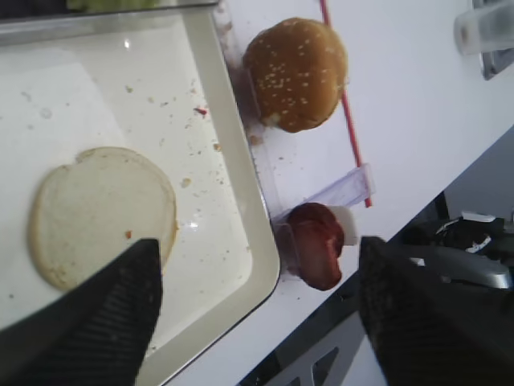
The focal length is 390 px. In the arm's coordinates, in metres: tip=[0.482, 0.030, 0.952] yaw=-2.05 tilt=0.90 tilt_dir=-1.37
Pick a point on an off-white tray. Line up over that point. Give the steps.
Off-white tray: at (233, 240)
Going straight down, the gripper lands at: (63, 249)
Offset right in the picture ≈ 0.131 m
Offset up in the picture ≈ 0.002 m
Picture right, in the arm's axes = (cos(yaw), sin(yaw)) = (cos(-2.05), sin(-2.05)) = (-0.461, -0.887)
Picture up, in the arm's axes = (-sin(yaw), cos(yaw)) = (0.887, -0.461)
Move = offset right · picture right + offset up · picture up = 0.131 · (-0.461, -0.887) + 0.002 · (0.887, -0.461) = (-0.059, -0.117) m
Goal = tip + move = (0.482, 0.030) + (-0.059, -0.117) = (0.423, -0.087) m
Length of the move = √((-0.059)² + (-0.117)²) = 0.131 m
Lined up already (within 0.02 m)? 0.131 ≥ 0.02, so no
